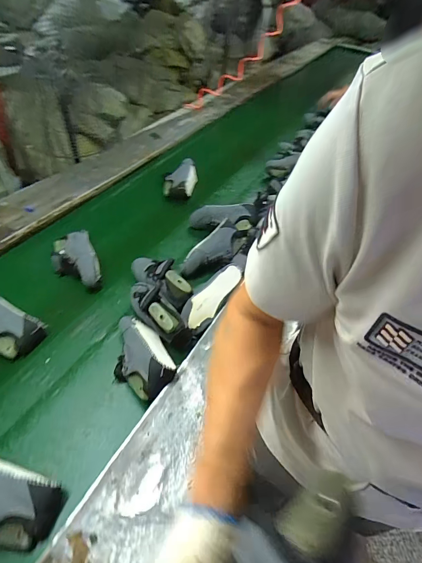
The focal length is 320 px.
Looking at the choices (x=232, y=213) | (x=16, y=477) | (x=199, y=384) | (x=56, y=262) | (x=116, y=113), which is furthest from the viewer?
(x=116, y=113)

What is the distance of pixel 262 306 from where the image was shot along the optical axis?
12.49 inches

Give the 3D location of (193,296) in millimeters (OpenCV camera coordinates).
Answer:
(-53, 44, 959)

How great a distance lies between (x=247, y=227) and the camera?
3.885 ft

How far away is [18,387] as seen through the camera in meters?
0.836

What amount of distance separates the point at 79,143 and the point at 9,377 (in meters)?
2.123

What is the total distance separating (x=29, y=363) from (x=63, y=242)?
42.8cm

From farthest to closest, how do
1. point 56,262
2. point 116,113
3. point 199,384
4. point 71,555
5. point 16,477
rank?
point 116,113, point 56,262, point 199,384, point 16,477, point 71,555

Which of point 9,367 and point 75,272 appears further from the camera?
point 75,272

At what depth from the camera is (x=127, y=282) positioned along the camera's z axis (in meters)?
1.092

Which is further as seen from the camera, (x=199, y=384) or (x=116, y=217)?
(x=116, y=217)

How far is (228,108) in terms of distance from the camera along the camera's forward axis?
195.3 centimetres

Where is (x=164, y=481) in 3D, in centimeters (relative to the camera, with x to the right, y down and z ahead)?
(-9.9, 41.9, 67.7)

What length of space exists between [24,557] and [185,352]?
53.1cm

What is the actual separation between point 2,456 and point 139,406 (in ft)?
1.039

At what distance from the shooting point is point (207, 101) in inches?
77.78

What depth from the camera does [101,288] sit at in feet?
3.502

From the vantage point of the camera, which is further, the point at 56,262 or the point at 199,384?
the point at 56,262

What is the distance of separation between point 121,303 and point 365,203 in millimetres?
951

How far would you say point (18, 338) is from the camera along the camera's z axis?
34.39 inches

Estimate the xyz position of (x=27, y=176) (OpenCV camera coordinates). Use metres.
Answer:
(-1.280, -0.731, 2.251)

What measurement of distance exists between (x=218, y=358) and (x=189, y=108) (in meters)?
1.931

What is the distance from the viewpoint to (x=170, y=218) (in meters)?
1.388
